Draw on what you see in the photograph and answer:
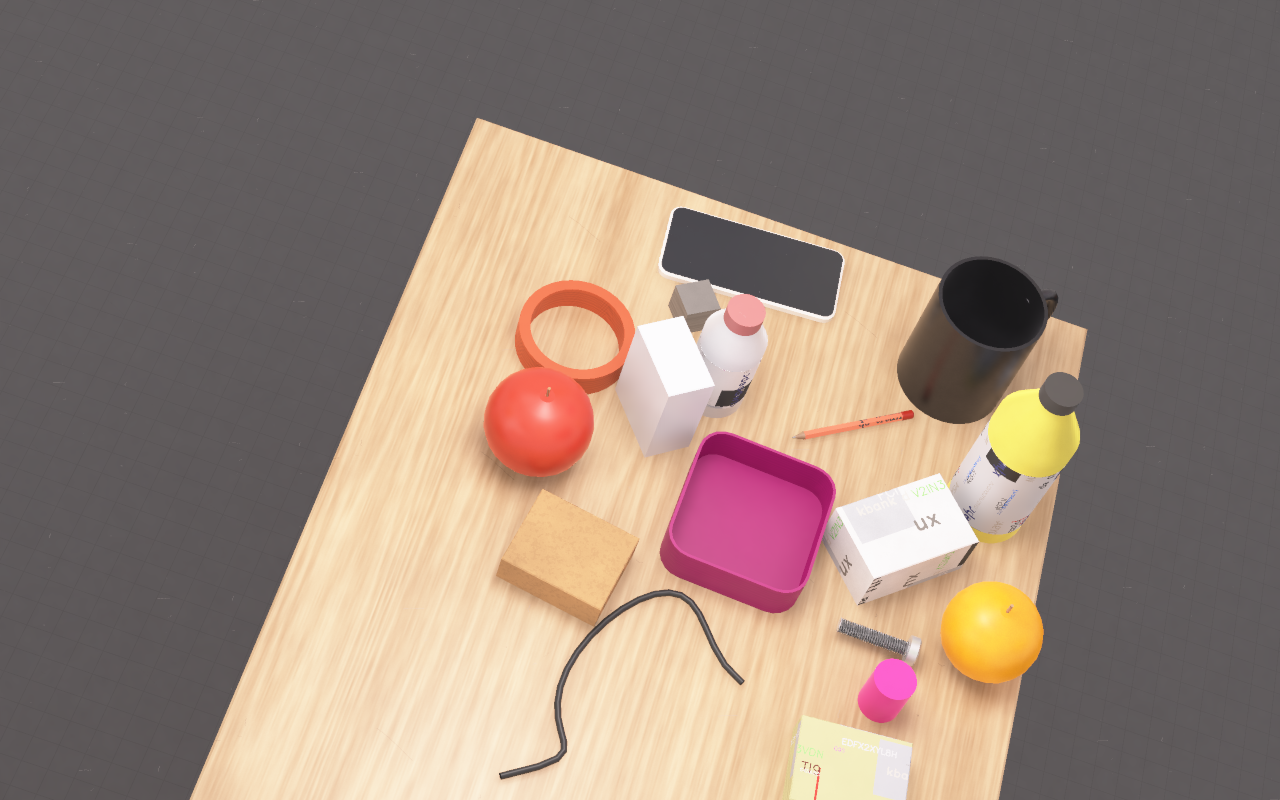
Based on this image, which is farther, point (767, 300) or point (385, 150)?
point (385, 150)

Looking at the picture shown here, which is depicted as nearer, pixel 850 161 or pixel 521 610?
pixel 521 610

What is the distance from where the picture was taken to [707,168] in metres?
3.011

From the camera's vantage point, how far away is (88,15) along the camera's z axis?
2.936 m

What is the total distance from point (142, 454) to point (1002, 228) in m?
1.245

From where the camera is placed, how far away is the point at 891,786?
1551mm

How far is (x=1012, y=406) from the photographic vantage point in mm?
1611

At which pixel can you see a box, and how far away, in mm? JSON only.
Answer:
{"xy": [567, 557], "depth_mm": 1595}

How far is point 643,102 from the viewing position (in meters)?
3.051

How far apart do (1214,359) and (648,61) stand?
903 millimetres

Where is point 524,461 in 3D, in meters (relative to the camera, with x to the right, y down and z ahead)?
(-0.086, 0.046, 1.611)

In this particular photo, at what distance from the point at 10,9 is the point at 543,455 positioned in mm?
1627

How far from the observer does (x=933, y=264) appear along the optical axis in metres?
3.001

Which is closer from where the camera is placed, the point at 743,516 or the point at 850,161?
the point at 743,516

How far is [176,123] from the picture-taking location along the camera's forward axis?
2.871 metres

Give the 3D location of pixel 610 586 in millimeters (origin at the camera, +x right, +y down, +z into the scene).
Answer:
(-22, 138, 1589)

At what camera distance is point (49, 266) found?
271.7 centimetres

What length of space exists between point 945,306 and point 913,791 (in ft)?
1.350
